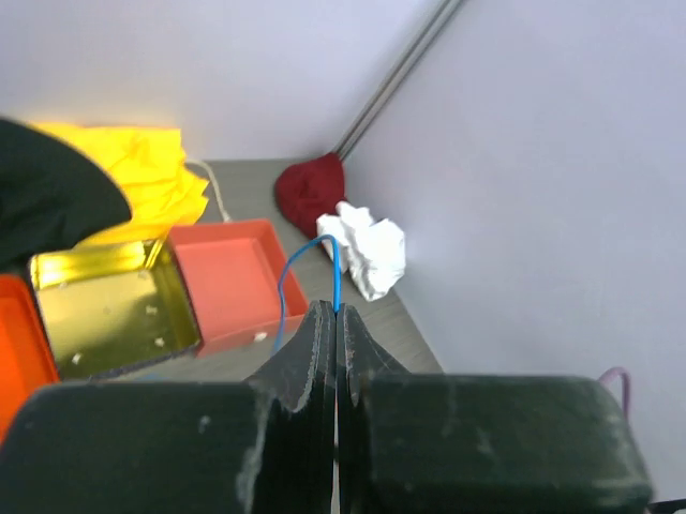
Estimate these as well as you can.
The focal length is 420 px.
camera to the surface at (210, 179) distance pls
812 mm

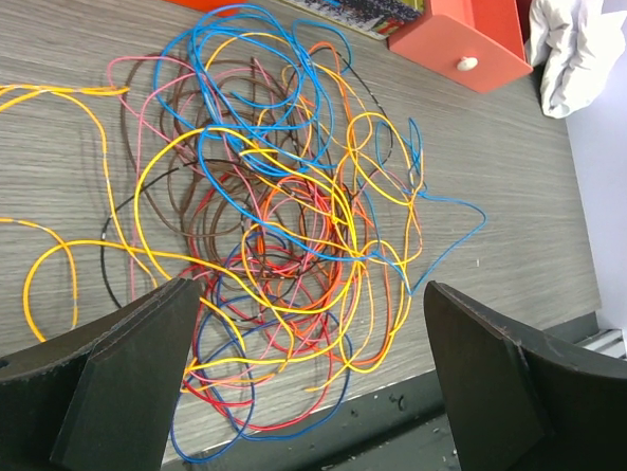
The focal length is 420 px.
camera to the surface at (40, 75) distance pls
232 mm

